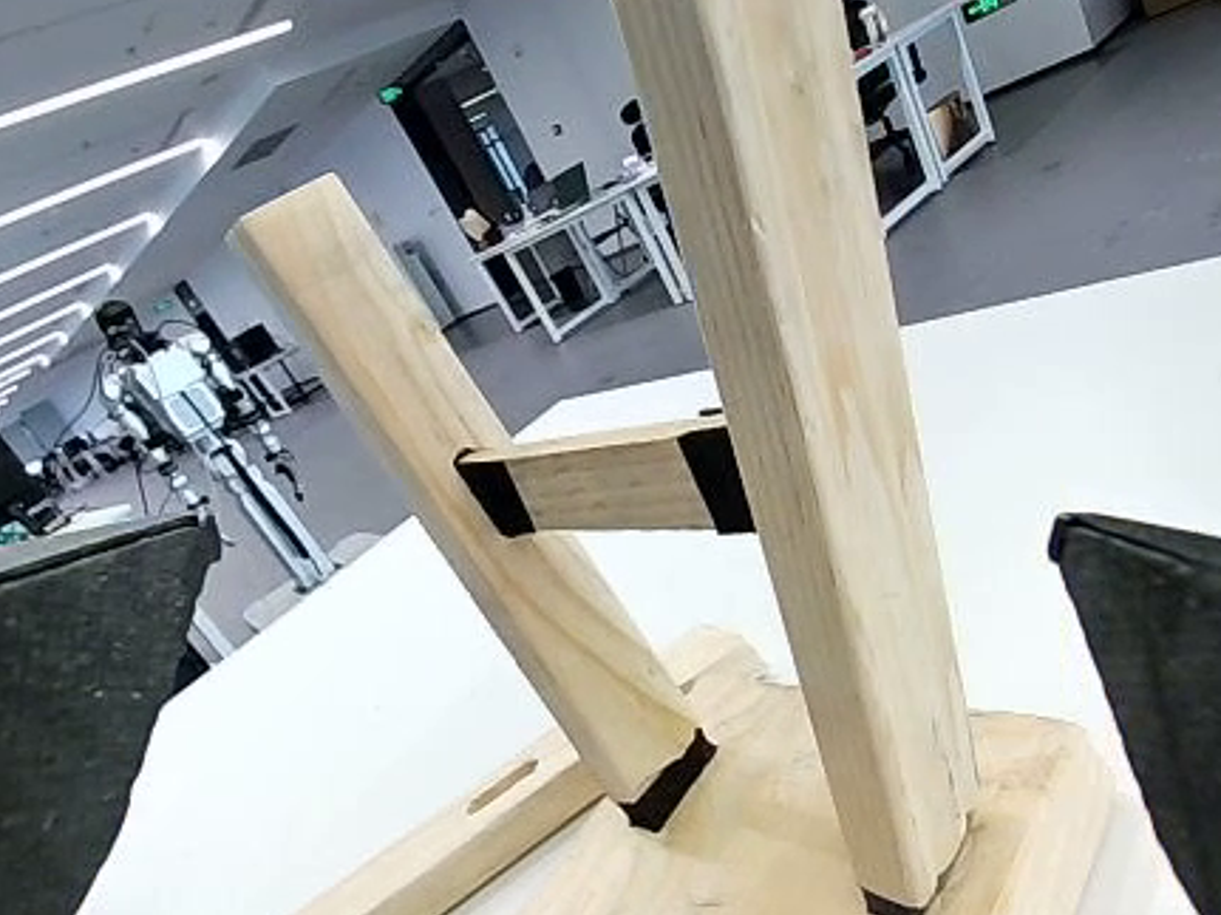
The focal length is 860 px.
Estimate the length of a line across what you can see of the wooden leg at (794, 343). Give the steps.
Actual span ≈ 3.5 cm
Edge pixels: (712, 358), (896, 325)
Apparent span = sqrt((896 - 712)^2 + (358 - 325)^2) = 187 px
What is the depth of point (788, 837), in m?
0.239
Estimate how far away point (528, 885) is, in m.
0.316
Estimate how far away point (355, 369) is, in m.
0.256
